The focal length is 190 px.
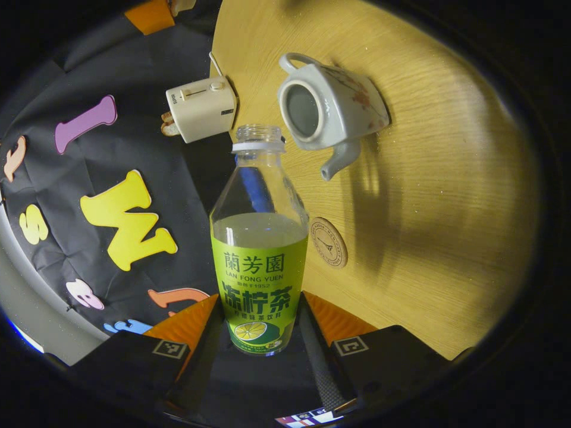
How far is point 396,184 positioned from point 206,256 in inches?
18.53

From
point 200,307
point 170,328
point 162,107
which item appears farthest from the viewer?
point 162,107

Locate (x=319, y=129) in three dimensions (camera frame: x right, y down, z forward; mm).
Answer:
(25, -64, 113)

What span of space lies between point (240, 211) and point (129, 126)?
0.472 m

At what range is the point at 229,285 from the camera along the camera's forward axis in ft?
0.306

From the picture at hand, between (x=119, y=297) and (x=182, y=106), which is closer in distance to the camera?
(x=182, y=106)

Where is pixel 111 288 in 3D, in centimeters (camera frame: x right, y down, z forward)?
(-57.2, 29.3, 37.6)

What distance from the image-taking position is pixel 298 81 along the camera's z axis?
3.82 inches

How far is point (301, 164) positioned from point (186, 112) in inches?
9.65

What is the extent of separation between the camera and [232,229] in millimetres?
87

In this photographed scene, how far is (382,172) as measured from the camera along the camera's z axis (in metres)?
0.166

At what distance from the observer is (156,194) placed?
1.235ft

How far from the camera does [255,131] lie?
9.1 cm

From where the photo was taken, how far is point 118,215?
1.133 ft

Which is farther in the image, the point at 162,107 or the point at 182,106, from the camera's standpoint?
the point at 162,107

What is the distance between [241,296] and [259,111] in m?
0.354

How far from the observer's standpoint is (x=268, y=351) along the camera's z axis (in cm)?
10.6

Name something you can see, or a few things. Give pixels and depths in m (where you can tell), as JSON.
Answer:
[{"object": "round coaster", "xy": [328, 242], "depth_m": 0.328}, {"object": "water bottle", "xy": [259, 249]}, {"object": "teapot", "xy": [331, 107], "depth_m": 0.094}, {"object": "desk", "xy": [442, 179]}]
